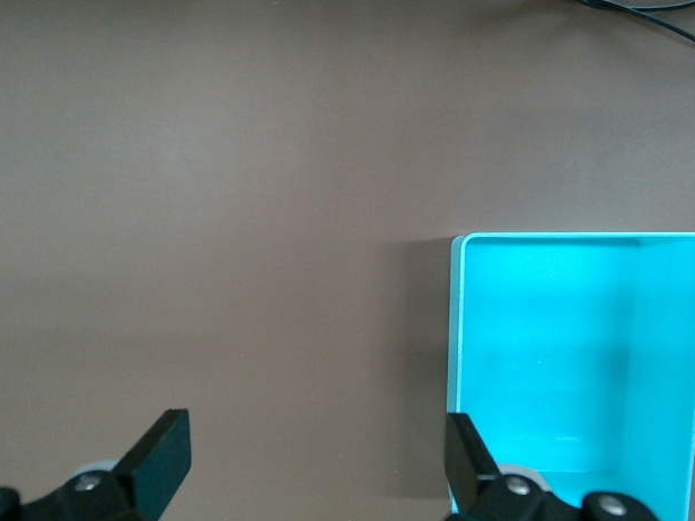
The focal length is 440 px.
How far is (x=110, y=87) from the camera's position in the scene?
516 mm

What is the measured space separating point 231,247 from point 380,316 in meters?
0.200

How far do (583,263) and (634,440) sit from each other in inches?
8.77

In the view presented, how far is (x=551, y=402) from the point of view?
0.538 meters

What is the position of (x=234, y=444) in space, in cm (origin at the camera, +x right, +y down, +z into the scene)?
(-14.8, 24.0, 56.5)

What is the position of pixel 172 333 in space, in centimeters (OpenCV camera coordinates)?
(-22.1, 9.2, 55.0)

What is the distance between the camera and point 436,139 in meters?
0.506

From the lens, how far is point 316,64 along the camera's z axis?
50.2 cm

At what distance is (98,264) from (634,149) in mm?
657

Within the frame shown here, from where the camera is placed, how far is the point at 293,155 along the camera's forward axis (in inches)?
20.32

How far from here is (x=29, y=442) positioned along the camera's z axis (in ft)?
1.896

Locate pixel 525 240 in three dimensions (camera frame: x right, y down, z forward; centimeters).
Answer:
(21.1, -2.3, 51.6)

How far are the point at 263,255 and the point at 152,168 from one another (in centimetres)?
16.9

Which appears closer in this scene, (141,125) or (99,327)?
(141,125)

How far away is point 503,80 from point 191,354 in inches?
19.69

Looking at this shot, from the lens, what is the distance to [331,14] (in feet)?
1.624

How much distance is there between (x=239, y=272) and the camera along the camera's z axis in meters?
0.536

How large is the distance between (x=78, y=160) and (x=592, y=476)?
2.456 ft

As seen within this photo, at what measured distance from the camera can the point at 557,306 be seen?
0.524 m

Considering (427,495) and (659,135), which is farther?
(427,495)

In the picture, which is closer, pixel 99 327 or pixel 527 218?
pixel 527 218
